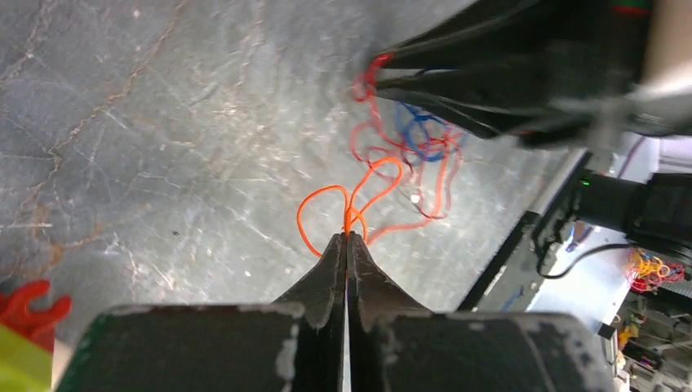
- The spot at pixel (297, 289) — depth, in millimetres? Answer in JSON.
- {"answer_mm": 89}
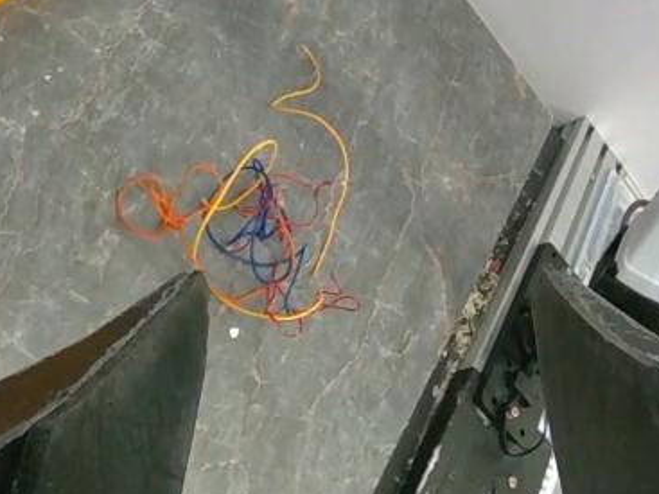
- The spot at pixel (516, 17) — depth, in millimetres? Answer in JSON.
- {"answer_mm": 800}
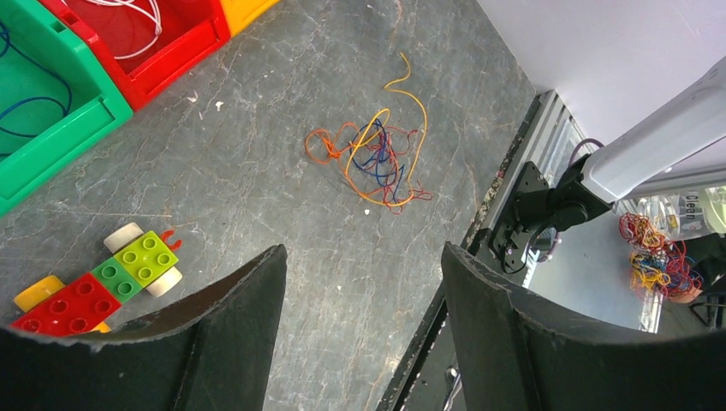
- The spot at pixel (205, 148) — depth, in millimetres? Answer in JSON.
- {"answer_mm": 361}
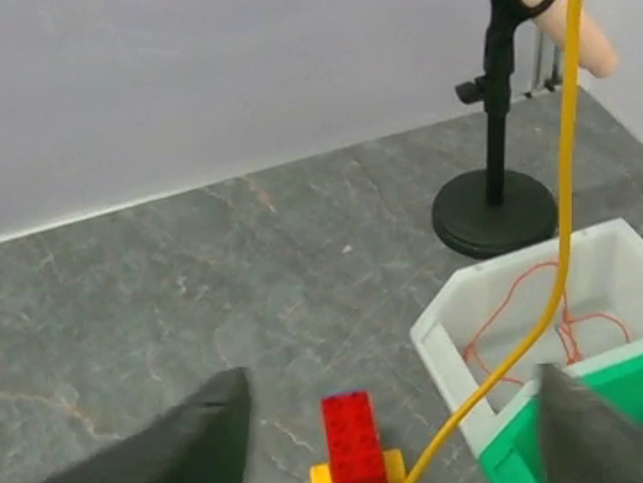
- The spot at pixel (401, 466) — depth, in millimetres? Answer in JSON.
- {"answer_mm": 513}
